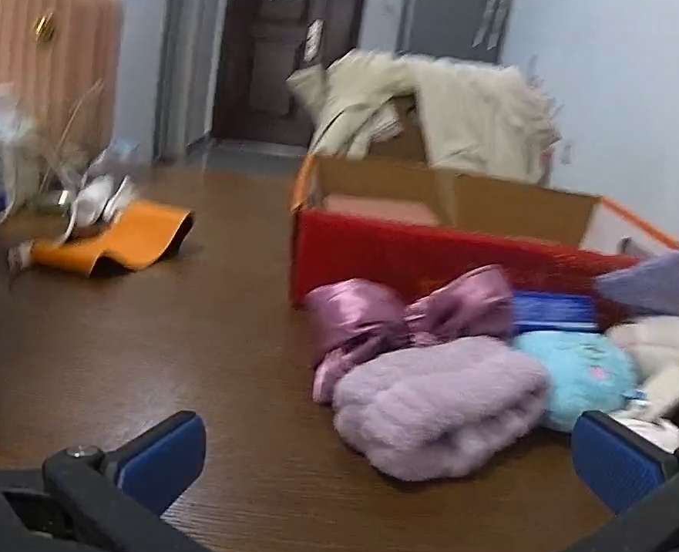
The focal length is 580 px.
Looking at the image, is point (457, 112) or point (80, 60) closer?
point (80, 60)

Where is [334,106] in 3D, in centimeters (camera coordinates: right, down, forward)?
(-1.5, -36.5, 121.2)

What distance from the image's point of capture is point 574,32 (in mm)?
1903

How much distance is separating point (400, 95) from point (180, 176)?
67.3 centimetres

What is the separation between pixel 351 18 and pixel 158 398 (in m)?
4.701

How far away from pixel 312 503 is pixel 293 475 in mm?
19

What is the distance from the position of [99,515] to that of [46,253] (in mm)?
374

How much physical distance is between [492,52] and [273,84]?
2244mm

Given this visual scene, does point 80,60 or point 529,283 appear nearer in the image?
point 529,283

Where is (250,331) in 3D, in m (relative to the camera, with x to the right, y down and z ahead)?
(-0.056, 0.035, 0.358)

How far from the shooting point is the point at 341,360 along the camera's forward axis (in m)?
0.285

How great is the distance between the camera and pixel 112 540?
0.069 meters

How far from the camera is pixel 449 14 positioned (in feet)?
9.365

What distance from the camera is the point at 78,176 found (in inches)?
21.75

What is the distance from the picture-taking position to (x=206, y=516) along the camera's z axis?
0.691 ft

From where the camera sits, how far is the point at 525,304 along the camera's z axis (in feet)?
1.111

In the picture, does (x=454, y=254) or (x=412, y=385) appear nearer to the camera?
(x=412, y=385)

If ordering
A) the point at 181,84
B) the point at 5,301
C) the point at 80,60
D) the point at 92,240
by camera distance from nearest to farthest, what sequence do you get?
the point at 5,301 < the point at 92,240 < the point at 80,60 < the point at 181,84

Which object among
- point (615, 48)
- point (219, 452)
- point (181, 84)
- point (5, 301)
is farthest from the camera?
point (181, 84)

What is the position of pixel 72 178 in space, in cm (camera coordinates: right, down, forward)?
(-27.8, -10.0, 54.6)

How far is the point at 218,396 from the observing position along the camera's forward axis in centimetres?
29.0

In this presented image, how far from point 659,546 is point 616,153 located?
5.612 feet

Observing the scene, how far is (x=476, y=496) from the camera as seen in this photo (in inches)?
9.37
